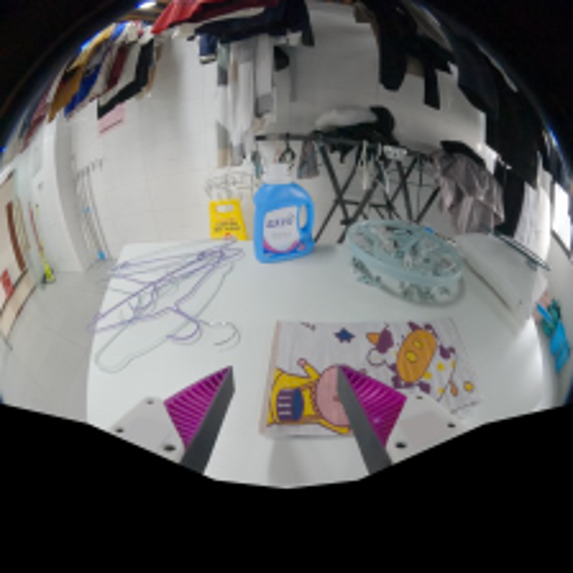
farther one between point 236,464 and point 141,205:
point 141,205
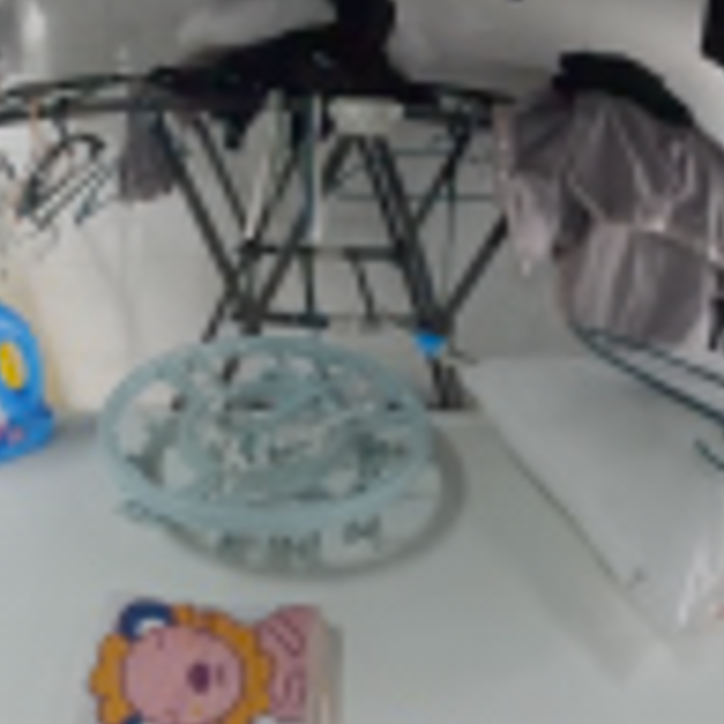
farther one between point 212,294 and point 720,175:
point 212,294
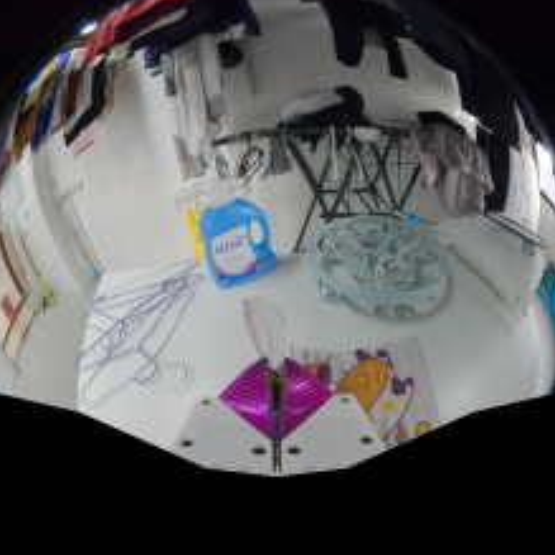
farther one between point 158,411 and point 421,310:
point 421,310
